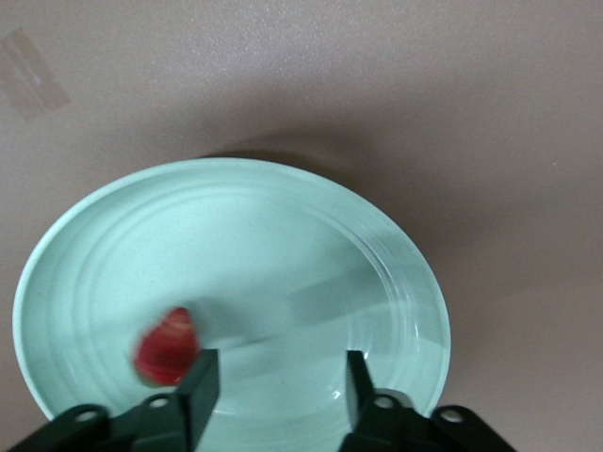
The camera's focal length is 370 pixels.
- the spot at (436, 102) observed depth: 15.2 cm.
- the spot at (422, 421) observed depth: 11.2 cm.
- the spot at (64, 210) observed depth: 16.7 cm.
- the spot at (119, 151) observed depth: 15.8 cm.
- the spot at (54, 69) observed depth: 14.5 cm.
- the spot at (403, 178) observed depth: 16.4 cm.
